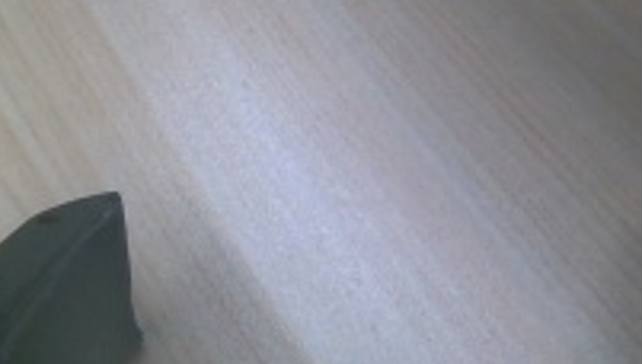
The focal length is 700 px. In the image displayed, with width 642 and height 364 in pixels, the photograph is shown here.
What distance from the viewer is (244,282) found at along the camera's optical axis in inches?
4.13

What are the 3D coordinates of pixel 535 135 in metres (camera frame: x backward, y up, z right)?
(-0.115, 0.008, 0.036)

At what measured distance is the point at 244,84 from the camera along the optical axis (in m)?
0.123

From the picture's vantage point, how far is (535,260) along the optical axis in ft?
0.342

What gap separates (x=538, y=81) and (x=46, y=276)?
87 mm

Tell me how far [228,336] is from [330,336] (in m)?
0.015

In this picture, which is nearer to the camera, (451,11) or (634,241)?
(634,241)

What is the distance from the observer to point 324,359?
99 mm

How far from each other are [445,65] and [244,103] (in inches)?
1.42

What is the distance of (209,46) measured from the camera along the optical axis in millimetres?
128

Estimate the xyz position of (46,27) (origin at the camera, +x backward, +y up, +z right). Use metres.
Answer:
(-0.132, 0.029, -0.051)

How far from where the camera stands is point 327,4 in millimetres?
131

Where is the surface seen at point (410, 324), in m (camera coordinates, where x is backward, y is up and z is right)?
(-0.100, -0.021, 0.013)

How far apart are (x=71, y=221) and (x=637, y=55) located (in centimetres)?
9.8

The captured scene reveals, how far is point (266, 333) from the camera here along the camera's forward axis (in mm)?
101

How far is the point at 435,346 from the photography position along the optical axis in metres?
0.099

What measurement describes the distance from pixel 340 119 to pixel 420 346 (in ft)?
0.134

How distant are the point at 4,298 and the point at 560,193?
0.081m

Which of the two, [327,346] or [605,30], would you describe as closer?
[327,346]

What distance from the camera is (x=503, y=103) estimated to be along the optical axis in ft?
0.388

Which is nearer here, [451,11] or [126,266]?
[126,266]
